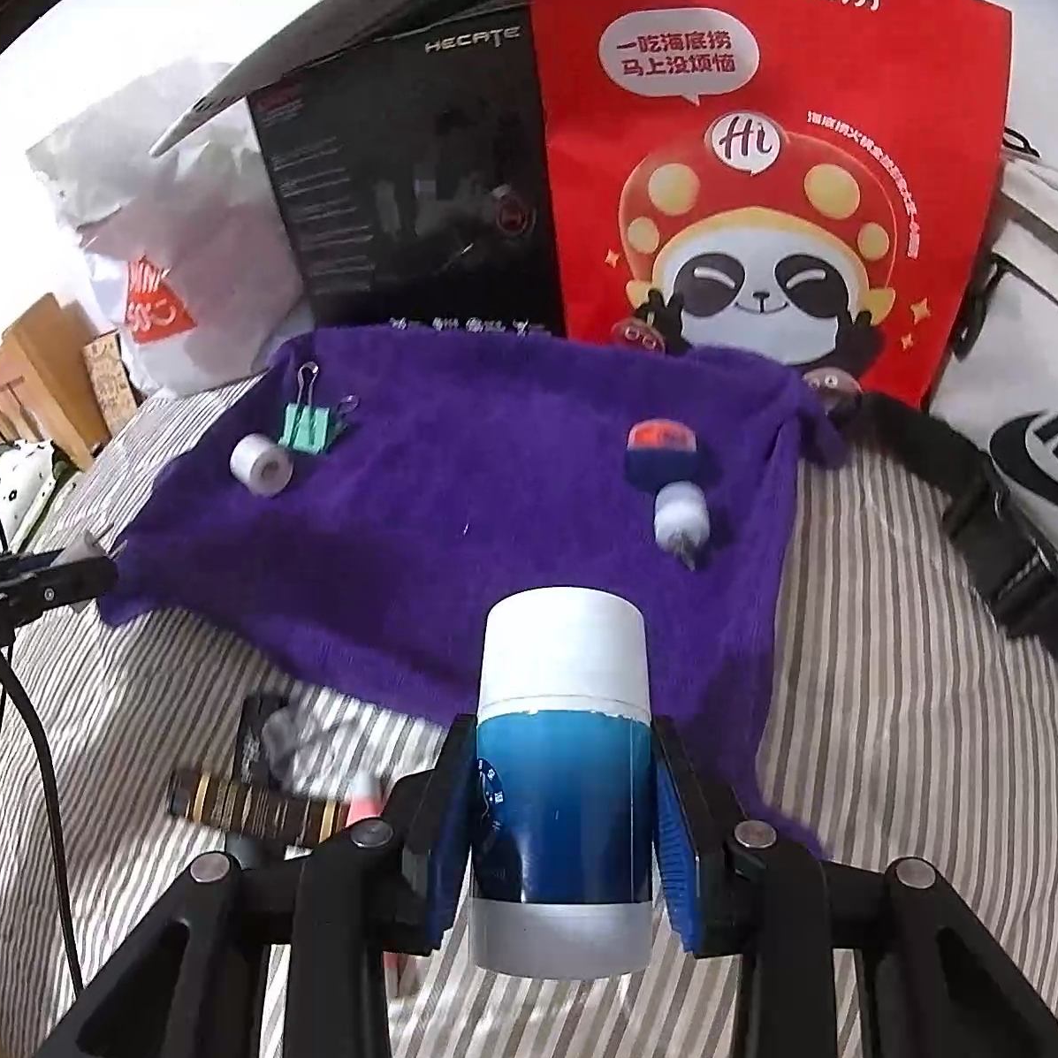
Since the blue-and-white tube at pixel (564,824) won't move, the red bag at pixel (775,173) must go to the left in the image to meet it.
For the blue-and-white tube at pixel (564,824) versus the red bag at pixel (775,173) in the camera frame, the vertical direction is down.
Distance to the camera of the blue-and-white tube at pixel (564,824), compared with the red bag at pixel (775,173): closer.
